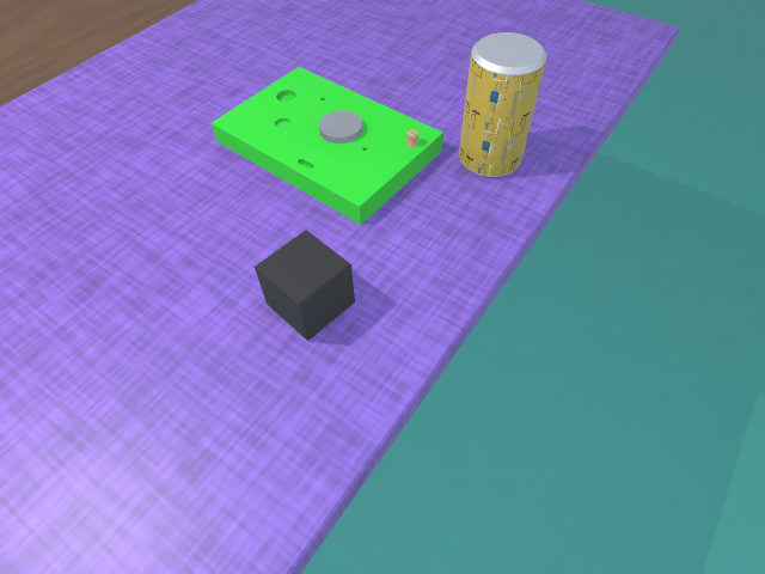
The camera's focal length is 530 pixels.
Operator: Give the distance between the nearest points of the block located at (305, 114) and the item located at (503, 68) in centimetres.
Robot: 2 cm.
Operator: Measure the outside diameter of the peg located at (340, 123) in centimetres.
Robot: 5 cm.
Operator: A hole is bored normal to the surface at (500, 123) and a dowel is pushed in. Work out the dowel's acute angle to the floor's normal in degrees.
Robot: 90 deg.
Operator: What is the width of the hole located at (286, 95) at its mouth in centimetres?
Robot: 2 cm.
